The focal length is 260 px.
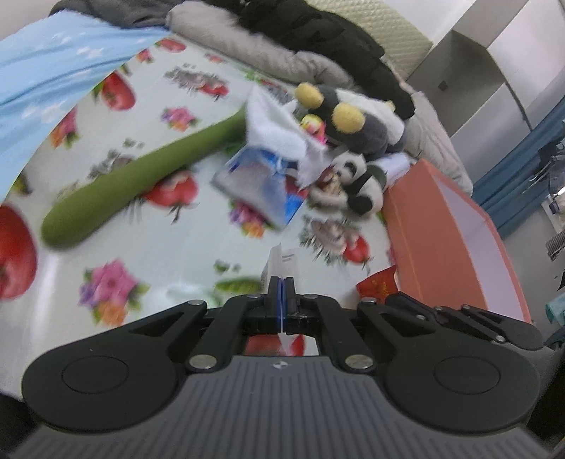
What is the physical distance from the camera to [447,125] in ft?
5.858

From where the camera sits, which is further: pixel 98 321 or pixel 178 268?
pixel 178 268

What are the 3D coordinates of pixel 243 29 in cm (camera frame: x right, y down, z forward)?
(-10.5, -52.3, 57.7)

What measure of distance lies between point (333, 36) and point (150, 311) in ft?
2.437

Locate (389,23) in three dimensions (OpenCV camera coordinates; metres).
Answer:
(0.794, -1.460, 1.420)

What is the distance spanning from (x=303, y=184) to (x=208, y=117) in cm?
18.1

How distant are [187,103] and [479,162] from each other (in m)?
2.519

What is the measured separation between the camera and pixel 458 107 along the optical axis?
5.517ft

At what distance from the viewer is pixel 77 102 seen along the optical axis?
0.657 feet

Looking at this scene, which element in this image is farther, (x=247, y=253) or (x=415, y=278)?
(x=415, y=278)

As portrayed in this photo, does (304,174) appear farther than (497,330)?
Yes

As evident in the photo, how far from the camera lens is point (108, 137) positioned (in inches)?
9.82

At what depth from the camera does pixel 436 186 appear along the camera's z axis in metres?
0.365

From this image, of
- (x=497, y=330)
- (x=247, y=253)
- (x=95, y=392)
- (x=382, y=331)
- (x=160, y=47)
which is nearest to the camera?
(x=95, y=392)

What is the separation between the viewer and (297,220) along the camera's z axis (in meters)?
0.338

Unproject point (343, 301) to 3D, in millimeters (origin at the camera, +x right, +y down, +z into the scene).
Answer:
(72, 94, 294)

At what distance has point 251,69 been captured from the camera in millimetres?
553

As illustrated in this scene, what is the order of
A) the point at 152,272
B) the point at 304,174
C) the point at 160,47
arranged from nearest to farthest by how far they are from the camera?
the point at 152,272
the point at 304,174
the point at 160,47

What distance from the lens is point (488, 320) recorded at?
0.492ft

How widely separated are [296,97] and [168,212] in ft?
1.123

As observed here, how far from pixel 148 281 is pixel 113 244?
47 mm

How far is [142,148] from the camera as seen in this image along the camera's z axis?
275 millimetres

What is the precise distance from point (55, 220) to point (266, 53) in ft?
1.965
